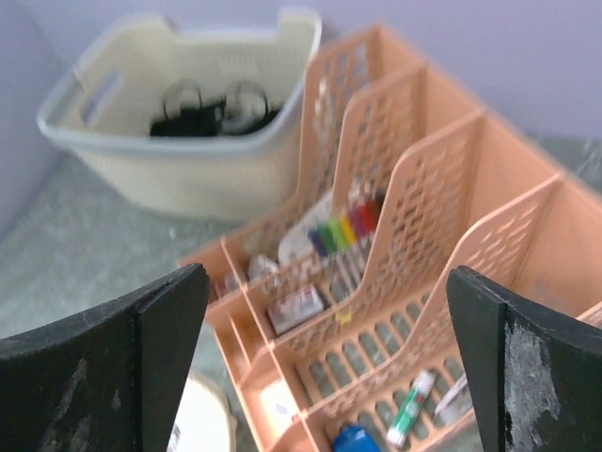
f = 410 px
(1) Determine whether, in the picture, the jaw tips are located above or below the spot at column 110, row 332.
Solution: Above
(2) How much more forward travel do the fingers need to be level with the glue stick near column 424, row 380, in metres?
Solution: 0.077m
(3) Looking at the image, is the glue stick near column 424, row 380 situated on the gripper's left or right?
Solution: Right
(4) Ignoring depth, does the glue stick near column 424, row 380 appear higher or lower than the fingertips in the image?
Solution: Lower
